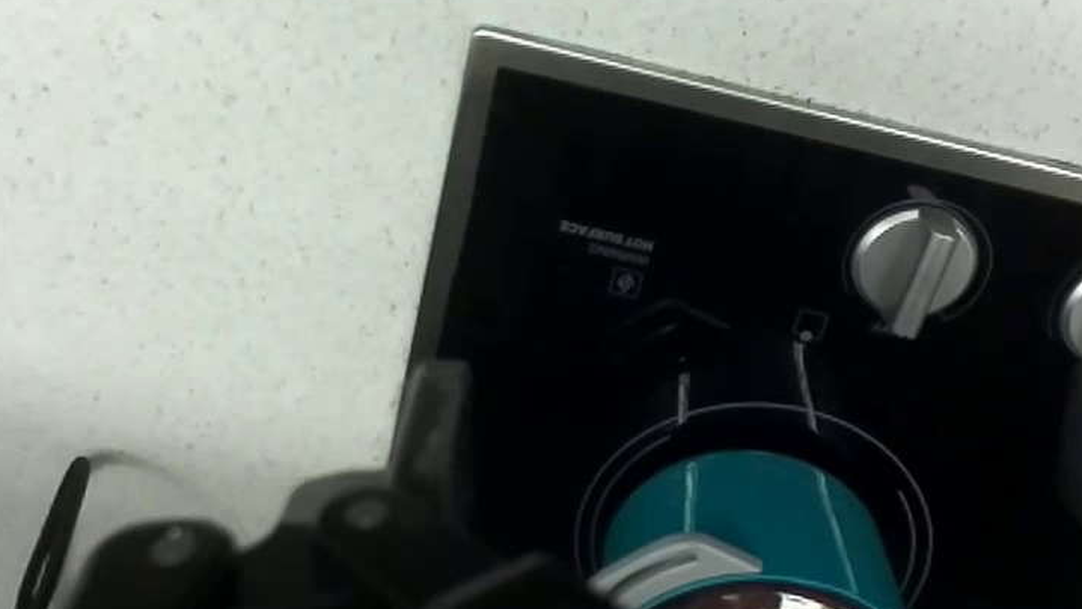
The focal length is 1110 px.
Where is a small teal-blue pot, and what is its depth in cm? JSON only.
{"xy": [757, 499], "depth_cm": 38.2}
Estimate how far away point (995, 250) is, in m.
0.38
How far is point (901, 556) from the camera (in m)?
0.44
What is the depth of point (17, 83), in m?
0.39
